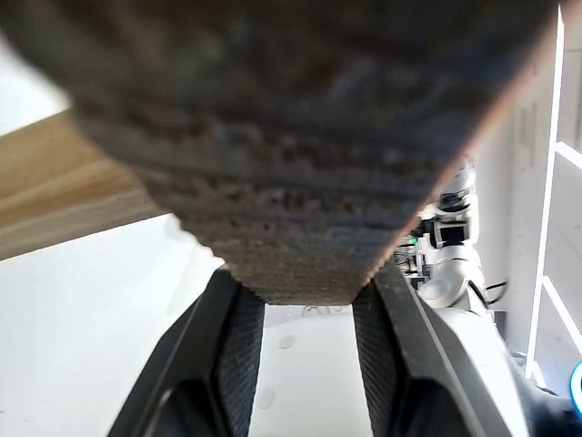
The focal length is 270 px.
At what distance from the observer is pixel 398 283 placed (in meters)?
0.068

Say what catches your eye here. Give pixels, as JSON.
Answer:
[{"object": "board", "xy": [291, 182]}]

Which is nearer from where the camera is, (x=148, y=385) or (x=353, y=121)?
(x=353, y=121)

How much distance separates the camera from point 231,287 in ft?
0.223

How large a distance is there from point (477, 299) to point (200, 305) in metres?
0.365

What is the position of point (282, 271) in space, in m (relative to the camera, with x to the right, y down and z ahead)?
(-0.004, 0.008, 0.064)

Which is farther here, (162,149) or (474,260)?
(474,260)

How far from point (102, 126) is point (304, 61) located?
2.6 centimetres

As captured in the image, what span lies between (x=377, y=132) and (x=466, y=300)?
36.5 cm

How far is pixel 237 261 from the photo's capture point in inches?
2.39

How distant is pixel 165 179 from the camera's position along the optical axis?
4.2 cm

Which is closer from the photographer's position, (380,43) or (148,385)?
(380,43)

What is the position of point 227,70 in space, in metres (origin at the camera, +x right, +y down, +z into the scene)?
(-0.008, -0.018, 0.030)

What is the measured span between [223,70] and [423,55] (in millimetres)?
21

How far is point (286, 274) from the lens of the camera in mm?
65

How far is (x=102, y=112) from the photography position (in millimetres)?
33

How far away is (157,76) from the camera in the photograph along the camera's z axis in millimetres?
30

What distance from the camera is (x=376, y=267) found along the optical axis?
0.063 metres
